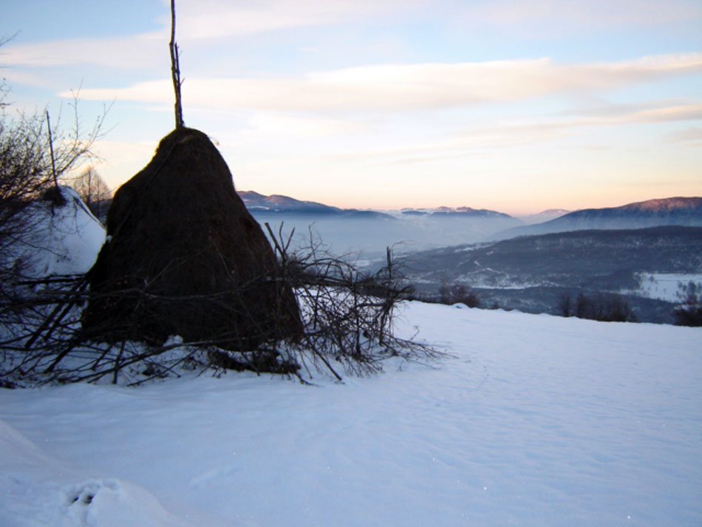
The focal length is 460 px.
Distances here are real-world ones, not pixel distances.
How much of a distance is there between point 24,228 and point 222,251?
283 cm

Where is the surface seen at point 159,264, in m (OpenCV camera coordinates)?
(-2.56, 0.01, 6.23)

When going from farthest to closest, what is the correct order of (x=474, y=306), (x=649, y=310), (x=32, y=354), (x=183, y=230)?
(x=649, y=310)
(x=474, y=306)
(x=183, y=230)
(x=32, y=354)

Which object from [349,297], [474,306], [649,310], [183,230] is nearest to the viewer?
[183,230]

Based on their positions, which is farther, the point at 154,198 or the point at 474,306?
the point at 474,306

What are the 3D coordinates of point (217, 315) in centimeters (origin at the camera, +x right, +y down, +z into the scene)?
(-179, 69, 622)

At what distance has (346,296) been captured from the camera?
7223mm

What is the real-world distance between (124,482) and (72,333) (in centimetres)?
349

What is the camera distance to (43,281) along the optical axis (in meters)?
6.10

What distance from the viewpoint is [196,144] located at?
23.9ft

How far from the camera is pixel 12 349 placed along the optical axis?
16.6 ft

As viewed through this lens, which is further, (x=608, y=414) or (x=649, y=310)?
(x=649, y=310)

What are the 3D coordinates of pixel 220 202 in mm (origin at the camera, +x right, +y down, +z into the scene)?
(-1962, -923, 6980)

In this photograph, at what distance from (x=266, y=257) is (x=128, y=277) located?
1931 mm

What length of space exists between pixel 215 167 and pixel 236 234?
1.24 metres

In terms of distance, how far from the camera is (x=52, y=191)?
736cm

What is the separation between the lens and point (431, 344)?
10.6 meters

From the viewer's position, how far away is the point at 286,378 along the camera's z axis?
6203 millimetres

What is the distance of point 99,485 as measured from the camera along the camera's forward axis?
2.42 meters

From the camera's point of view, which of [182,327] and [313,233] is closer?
[182,327]

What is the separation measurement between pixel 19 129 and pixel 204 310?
5.28m

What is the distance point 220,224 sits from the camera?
268 inches

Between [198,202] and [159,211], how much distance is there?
54 cm
